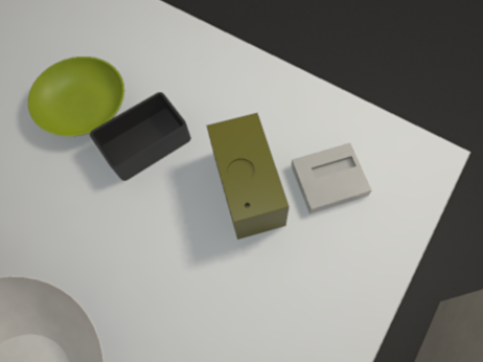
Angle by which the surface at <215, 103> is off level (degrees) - 0°
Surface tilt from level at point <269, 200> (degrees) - 0°
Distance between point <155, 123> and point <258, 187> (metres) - 0.214 m
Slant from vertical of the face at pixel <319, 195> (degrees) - 90°
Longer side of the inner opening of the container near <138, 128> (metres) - 0.108 m
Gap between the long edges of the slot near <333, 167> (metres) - 0.017 m
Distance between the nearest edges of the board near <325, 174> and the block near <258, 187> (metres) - 0.034 m
